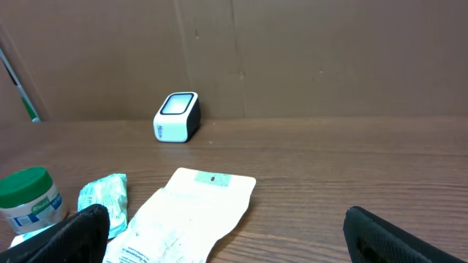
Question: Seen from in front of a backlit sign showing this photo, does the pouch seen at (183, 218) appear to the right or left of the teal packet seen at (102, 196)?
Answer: right

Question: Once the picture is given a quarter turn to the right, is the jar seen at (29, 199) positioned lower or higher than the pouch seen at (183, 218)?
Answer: higher

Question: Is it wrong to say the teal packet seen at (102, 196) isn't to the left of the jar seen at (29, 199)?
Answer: no

